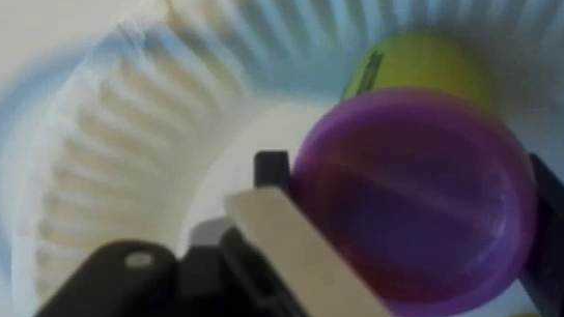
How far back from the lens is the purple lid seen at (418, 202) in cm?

~15.1 cm

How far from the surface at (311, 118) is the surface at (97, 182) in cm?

~6.0 cm

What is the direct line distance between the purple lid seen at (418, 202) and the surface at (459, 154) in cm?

~1.3 cm

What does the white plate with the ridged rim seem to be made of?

It looks like it's made of paper.

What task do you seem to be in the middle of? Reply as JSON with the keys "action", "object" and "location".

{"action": "picking up or putting down", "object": "round purple plastic item", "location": "over a white plate with a ridged rim"}

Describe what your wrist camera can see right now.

A round, translucent purple plastic item fills much of the right side, with a yellow-green object partly hidden behind it. Dark gripper parts and a pale, flat strip are at the bottom, and a white plate with a ridged rim lies beneath. The picture is rather blurry.

